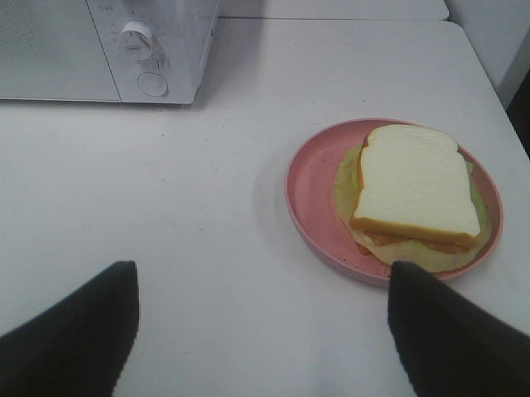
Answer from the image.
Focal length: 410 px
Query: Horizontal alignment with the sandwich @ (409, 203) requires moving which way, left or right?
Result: Going by the photo, right.
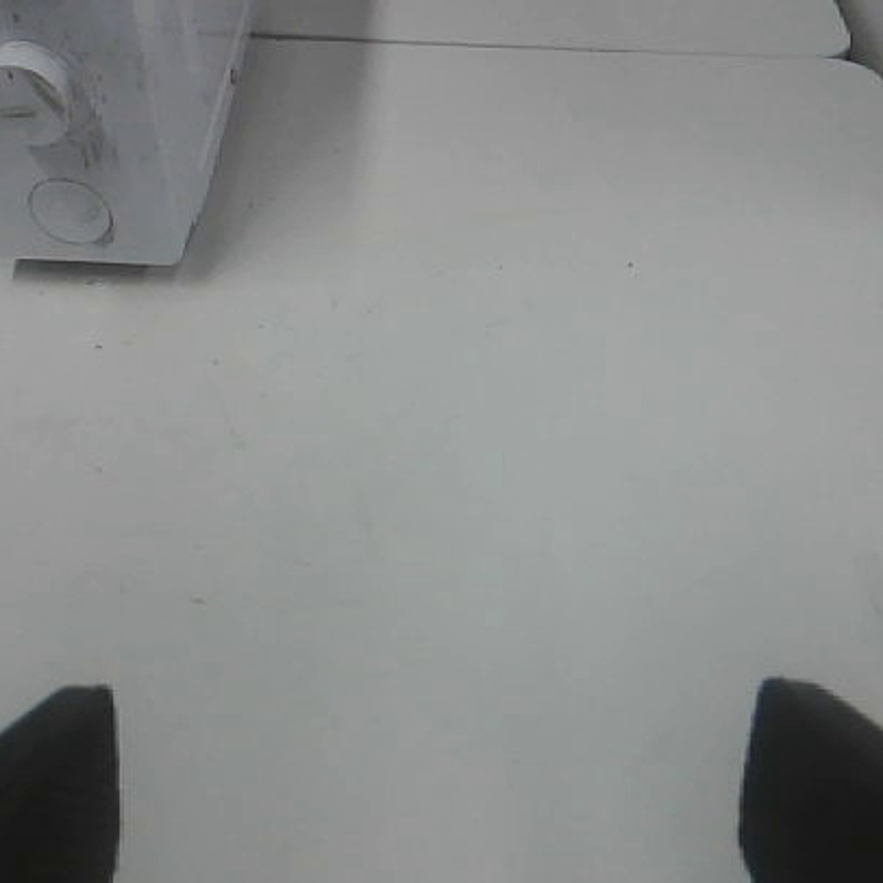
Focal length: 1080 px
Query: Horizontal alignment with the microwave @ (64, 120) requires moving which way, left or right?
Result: Going by the photo, left.
